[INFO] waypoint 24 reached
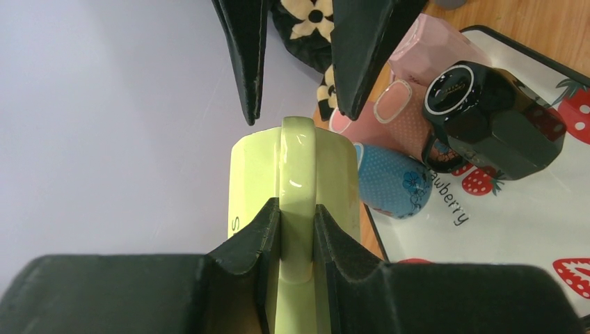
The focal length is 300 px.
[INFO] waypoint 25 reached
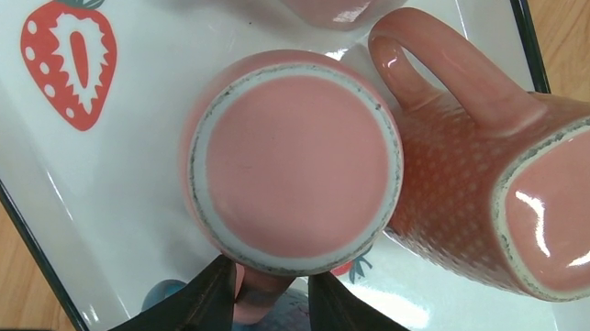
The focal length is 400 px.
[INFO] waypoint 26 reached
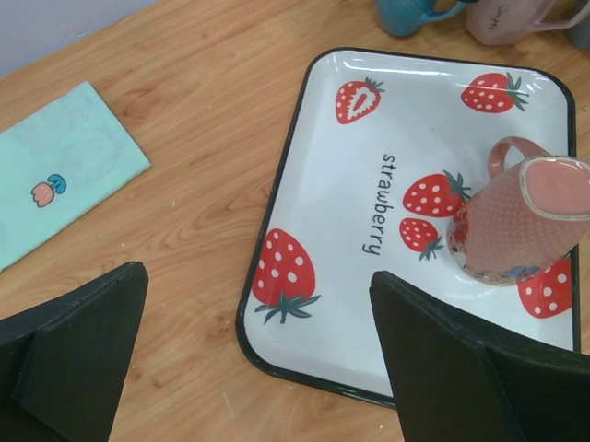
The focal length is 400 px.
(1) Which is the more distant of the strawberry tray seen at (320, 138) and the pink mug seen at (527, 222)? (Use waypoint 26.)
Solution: strawberry tray
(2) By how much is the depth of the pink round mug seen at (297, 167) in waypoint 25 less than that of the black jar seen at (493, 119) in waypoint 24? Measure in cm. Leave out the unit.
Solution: 13.5
